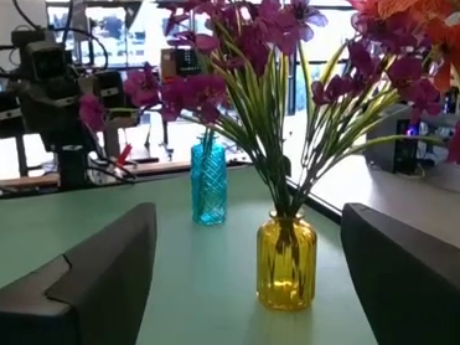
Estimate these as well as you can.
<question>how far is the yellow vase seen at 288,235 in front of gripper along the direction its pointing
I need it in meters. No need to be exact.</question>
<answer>0.24m forward.</answer>
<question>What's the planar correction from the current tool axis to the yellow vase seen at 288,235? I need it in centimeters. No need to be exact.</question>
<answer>It's 5cm to the right and 15cm down in the gripper's frame.</answer>
